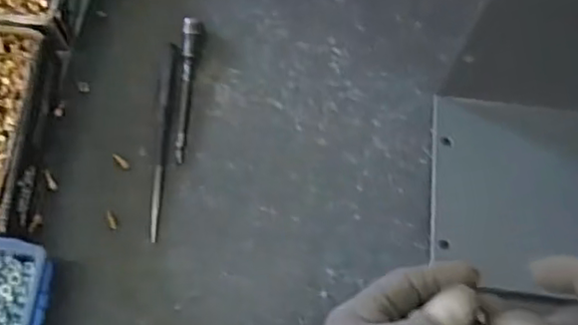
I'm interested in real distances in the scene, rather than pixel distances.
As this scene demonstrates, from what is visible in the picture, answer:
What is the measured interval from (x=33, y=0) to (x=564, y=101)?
48.3 cm

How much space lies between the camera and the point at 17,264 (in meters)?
0.504

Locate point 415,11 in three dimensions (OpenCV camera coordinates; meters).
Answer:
(0.119, -0.143, 0.596)

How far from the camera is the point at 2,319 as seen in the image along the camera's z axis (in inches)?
19.59

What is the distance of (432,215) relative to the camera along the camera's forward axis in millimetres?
528

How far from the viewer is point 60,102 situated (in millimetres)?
559

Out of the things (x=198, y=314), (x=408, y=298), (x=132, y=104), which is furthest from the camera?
(x=132, y=104)

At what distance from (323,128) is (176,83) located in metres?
0.134

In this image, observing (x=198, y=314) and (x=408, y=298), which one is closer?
(x=408, y=298)

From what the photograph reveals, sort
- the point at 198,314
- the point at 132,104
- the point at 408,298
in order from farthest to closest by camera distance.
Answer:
the point at 132,104 > the point at 198,314 > the point at 408,298

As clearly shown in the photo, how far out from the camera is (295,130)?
55.9 cm

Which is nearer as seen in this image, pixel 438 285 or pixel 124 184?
pixel 438 285

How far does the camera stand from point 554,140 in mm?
569

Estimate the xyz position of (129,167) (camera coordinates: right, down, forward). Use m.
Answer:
(-0.137, 0.004, 0.547)

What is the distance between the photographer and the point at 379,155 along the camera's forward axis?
557mm

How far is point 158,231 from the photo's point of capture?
530mm

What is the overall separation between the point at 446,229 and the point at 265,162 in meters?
0.161

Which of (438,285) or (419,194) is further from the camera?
(419,194)

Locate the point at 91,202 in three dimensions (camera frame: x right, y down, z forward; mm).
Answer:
(-165, 33, 536)

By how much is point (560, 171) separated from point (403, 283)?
25.5 cm

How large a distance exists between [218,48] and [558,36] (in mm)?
287

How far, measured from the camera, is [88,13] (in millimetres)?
586

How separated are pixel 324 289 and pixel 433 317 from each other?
0.532ft
